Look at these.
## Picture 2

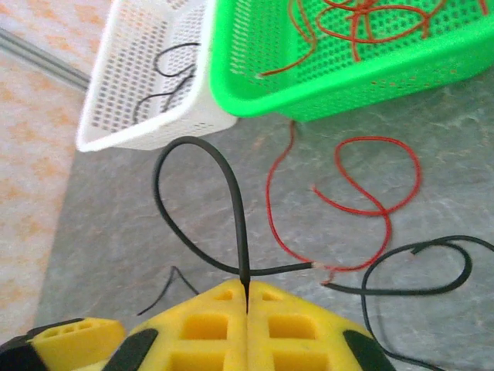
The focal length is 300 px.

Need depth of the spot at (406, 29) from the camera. 28.3 cm
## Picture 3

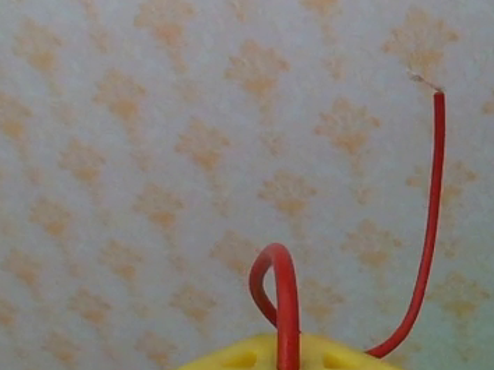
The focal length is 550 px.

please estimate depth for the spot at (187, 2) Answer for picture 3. 47.0 cm
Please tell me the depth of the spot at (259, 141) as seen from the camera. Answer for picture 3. 50.6 cm
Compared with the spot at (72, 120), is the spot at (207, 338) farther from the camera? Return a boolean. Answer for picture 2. False
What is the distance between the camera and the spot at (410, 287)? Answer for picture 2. 23.0 cm
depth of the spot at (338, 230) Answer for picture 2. 27.7 cm
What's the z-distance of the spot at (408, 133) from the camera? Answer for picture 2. 26.2 cm
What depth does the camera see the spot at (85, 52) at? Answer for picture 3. 52.6 cm
